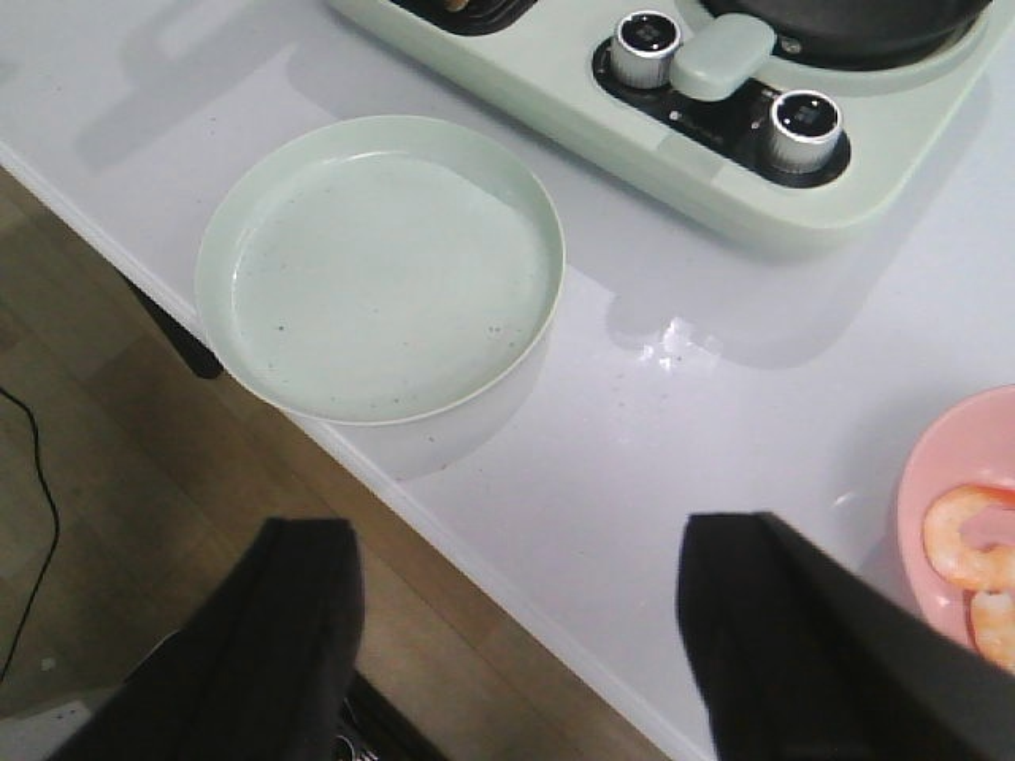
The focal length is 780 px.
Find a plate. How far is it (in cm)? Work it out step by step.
Position in the image: (378, 278)
Opposite edges: (205, 328), (554, 212)
Apparent size = √((554 − 205)² + (328 − 212)²) = 368 px
True size ≈ 18.3 cm
Depth = focal length × true size / apparent size = 780 × 18.3 / 368 = 38.8 cm
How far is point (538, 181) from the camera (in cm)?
40.6
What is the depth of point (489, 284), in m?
0.401
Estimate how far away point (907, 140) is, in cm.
36.5
